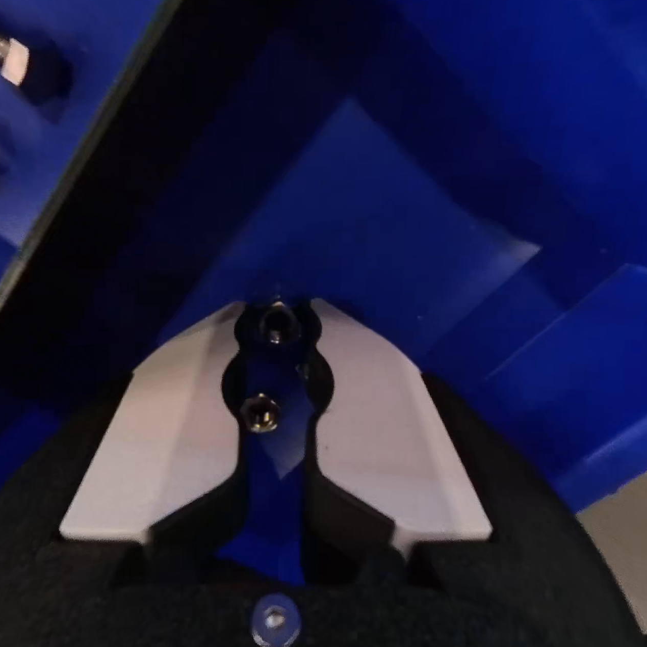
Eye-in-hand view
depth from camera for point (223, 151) 4.9 inches
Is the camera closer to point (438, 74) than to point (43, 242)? No
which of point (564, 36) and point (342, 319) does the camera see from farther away Point (342, 319)
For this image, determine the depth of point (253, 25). 3.5 inches
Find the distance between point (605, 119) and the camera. 3.8 inches
